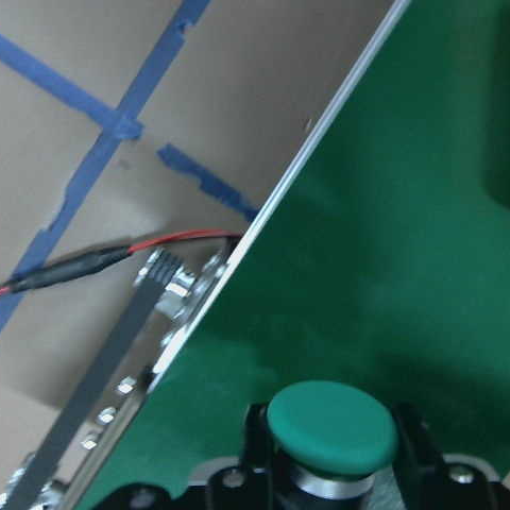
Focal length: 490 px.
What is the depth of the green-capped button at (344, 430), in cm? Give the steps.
Actual span ≈ 3.7 cm
Edges: (267, 410), (397, 445)
Apparent span = √((397 - 267)² + (445 - 410)²) = 135 px
Distance = focal length × actual span / apparent span = 490 × 3.7 / 135 = 13.4 cm
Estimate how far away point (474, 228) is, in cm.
18.5
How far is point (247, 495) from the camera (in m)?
0.107
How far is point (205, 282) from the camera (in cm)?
19.4
